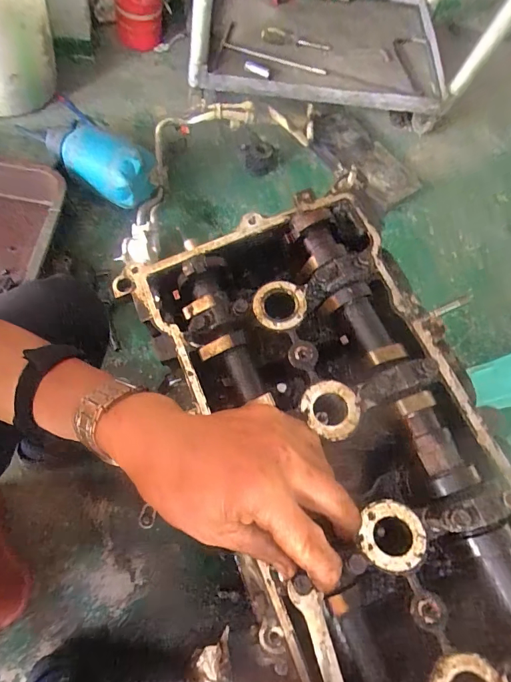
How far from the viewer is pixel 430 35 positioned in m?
1.21

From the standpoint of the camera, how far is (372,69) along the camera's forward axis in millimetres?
1113

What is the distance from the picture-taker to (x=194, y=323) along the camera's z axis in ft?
0.96

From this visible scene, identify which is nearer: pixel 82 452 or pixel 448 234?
pixel 82 452

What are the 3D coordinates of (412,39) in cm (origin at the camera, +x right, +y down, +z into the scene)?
(40.7, -80.2, 120.6)

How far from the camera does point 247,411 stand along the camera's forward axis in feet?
0.79

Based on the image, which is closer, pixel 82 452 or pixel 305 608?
pixel 305 608

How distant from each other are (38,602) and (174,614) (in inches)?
8.84

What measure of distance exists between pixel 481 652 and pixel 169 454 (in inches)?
8.22

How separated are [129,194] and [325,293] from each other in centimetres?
67.6

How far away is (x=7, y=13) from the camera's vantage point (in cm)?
80.4

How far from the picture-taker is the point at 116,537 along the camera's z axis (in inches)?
26.16

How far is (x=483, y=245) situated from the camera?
114.2 centimetres

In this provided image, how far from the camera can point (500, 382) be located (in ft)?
2.79

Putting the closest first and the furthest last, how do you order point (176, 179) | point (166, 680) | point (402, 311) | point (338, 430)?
point (338, 430)
point (402, 311)
point (166, 680)
point (176, 179)

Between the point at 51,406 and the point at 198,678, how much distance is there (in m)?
0.59

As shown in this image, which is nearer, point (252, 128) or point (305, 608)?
point (305, 608)

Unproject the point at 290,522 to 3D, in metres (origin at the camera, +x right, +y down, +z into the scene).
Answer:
(0.016, 0.091, 0.196)

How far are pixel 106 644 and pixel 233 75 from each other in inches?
47.57

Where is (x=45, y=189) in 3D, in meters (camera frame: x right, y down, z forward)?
(-0.460, -0.324, 0.831)

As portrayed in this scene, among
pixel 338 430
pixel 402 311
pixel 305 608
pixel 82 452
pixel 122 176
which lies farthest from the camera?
pixel 122 176

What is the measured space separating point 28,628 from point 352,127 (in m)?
1.35

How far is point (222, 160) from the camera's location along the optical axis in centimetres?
111.6
